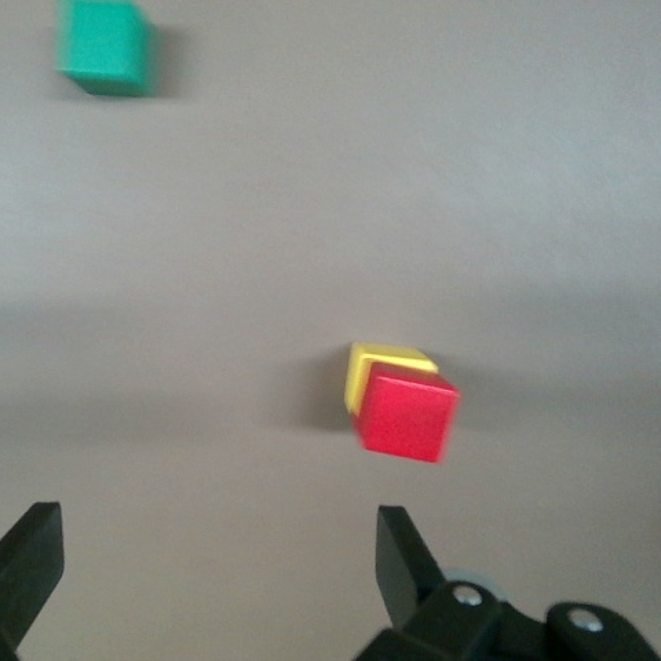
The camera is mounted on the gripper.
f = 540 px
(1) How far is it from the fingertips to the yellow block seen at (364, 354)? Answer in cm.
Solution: I'd put it at 23.4 centimetres.
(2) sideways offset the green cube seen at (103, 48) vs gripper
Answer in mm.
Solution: 89 millimetres to the left to line up with the green cube seen at (103, 48).
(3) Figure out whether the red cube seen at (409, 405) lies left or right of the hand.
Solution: Confirmed: right.
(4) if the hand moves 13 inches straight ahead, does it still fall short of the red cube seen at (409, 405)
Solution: Nope
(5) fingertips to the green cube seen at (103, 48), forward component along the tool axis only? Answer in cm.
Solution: Still 20.9 centimetres.
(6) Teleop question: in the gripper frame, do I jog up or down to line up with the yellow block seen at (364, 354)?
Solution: In the tool frame, the vertical direction toward the yellow block seen at (364, 354) is up.
